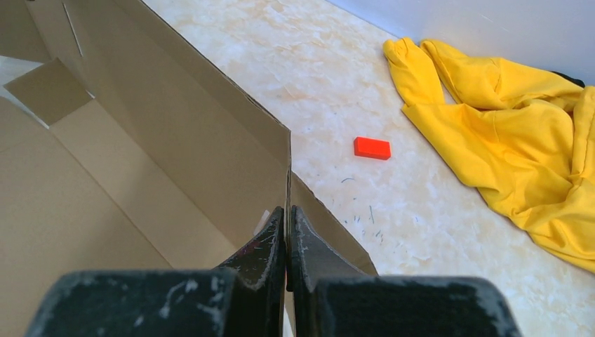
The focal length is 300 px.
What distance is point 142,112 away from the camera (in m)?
0.281

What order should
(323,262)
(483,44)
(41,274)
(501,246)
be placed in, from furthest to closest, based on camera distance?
(483,44) → (501,246) → (41,274) → (323,262)

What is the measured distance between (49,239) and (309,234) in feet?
1.015

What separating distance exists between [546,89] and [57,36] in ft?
2.214

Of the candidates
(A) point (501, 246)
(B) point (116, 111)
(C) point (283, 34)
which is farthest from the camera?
(C) point (283, 34)

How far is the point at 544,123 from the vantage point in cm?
43.8

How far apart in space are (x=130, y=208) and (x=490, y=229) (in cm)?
46.8

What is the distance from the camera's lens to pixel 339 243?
0.573ft

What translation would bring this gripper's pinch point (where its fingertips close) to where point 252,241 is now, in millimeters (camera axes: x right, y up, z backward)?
(-11, -2, 51)

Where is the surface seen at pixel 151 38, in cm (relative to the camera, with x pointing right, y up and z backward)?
(-9.4, 8.5, -19.4)

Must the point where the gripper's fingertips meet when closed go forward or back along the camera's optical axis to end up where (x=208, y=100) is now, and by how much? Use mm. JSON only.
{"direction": "forward", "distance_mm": 41}

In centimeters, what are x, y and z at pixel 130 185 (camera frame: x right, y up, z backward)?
(-18.2, -1.6, -32.9)

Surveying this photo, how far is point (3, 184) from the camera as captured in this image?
301 millimetres

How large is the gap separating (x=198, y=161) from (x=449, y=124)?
0.377 m

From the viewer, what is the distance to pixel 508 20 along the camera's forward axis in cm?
51.4

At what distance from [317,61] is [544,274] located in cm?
45.6

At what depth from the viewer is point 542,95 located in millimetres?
478

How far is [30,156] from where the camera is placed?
318 millimetres

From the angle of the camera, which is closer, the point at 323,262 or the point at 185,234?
the point at 323,262

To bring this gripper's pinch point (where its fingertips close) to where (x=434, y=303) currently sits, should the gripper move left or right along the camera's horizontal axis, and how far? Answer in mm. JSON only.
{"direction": "right", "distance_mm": 18}

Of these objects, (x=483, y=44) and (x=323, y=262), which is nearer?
(x=323, y=262)

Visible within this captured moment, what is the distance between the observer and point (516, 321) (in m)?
0.378

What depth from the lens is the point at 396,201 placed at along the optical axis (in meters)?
0.410

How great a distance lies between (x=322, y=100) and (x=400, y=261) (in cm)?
24.9

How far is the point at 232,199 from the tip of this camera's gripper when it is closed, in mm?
117

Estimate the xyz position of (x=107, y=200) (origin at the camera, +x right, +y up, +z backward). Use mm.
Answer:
(-201, -32, -318)

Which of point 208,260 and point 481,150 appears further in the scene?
point 481,150
